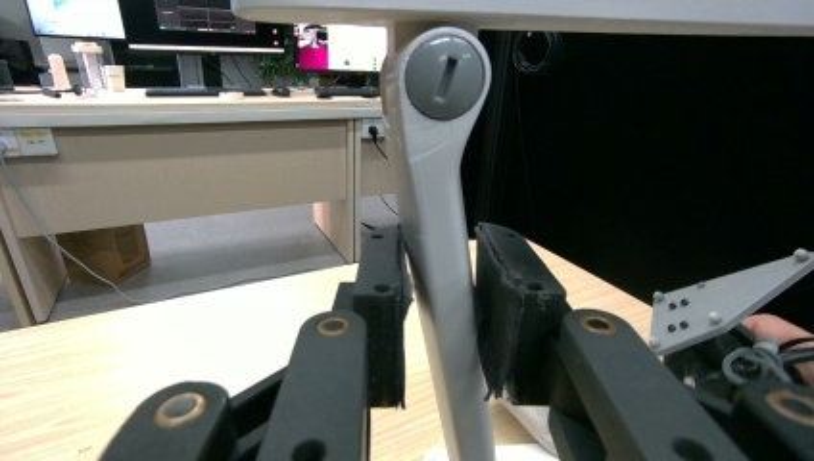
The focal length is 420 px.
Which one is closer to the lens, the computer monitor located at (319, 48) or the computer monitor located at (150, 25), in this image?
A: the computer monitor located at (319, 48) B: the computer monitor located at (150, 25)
B
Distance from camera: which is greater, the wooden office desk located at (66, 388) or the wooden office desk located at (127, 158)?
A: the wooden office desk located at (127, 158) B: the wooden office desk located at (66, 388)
A
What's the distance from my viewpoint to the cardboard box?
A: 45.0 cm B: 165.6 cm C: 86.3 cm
B
